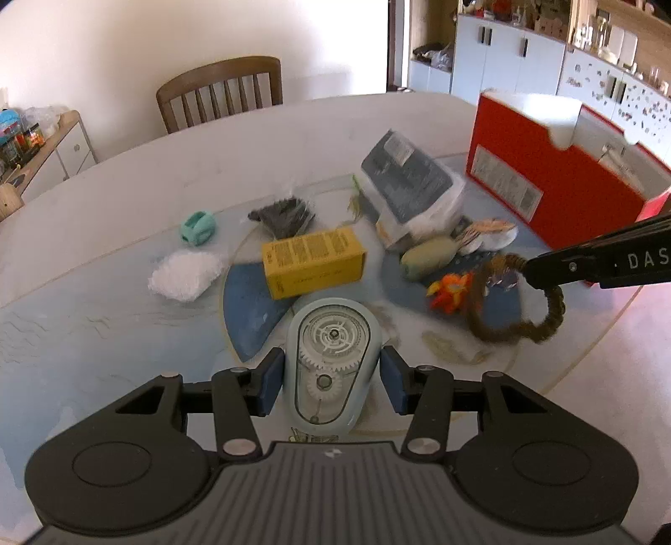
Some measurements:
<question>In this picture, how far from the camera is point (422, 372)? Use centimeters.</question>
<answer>about 10.3 centimeters</answer>
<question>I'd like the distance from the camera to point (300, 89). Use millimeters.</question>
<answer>about 1105 millimeters</answer>
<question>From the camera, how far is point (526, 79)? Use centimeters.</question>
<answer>about 149.1 centimeters</answer>
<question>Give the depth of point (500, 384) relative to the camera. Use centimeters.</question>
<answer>about 8.4 centimeters</answer>
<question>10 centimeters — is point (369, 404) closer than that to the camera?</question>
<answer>nope</answer>
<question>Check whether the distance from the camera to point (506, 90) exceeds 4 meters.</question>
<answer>nope</answer>
